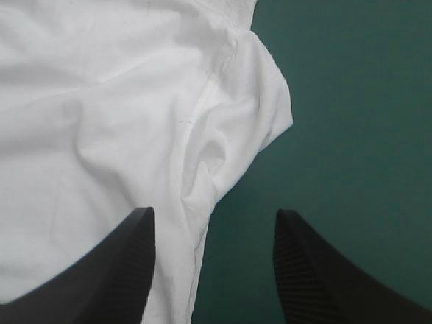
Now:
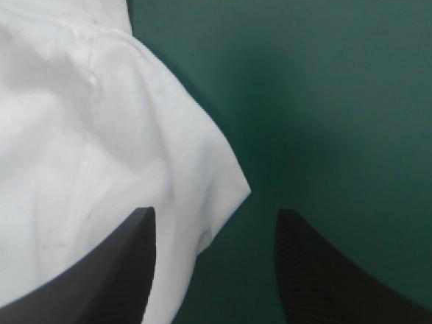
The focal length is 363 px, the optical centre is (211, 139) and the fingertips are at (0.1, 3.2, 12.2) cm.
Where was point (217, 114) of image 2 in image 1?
[286, 78]
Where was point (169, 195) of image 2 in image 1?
[252, 113]
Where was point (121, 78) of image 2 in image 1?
[245, 47]
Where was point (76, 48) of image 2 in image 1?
[230, 27]
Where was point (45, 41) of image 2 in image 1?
[216, 20]
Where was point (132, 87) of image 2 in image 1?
[248, 53]
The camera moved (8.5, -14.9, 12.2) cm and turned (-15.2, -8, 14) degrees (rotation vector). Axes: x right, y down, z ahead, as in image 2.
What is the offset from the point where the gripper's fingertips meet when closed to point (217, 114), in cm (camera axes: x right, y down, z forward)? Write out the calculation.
Same point in image 1: (286, 78)
Lens distortion: small
Without the rotation = (286, 78) rotated by (15.2, 8, -14) degrees = (318, -58)
Disparity in y = -58 - 114 = -172 px
Pixels from centre = -58 - 139 = -197 px
Depth = (focal length × move down - pixels from centre × move ahead) / disparity = (363 × (-14.9) - (-197) × 12.2) / (-172) = (-5408.7 - (-2403.4)) / (-172) = -3005.3 / (-172) = 17.5 cm
Right of the camera = (x - centre x) × depth / focal length = (217 - 211) × 17.5 / 363 = 0.3 cm
Down from the camera = (y - centre y) × depth / focal length = (114 - 139) × 17.5 / 363 = -1.2 cm
From the fingertips = (right, down, depth) - fingertips = (0.3, -1.2, 17.5) - (0.1, 3.2, 12.2) = (0.2, -4.4, 5.3) cm
Is that point where the fingertips would close? no
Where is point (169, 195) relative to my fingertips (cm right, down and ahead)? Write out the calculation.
Same point in image 1: (252, 113)
Lens distortion: small
Without the rotation = (252, 113) rotated by (15.2, 8, -14) degrees = (288, -6)
Disparity in y = -6 - 195 = -201 px
Pixels from centre = -6 - 139 = -145 px
Depth = (focal length × move down - pixels from centre × move ahead) / disparity = (363 × (-14.9) - (-145) × 12.2) / (-201) = (-5408.7 - (-1769)) / (-201) = -3639.7 / (-201) = 18.1 cm
Right of the camera = (x - centre x) × depth / focal length = (169 - 211) × 18.1 / 363 = -2.1 cm
Down from the camera = (y - centre y) × depth / focal length = (195 - 139) × 18.1 / 363 = 2.8 cm
From the fingertips = (right, down, depth) - fingertips = (-2.1, 2.8, 18.1) - (0.1, 3.2, 12.2) = (-2.2, -0.4, 5.9) cm
Is that point where the fingertips would close? no
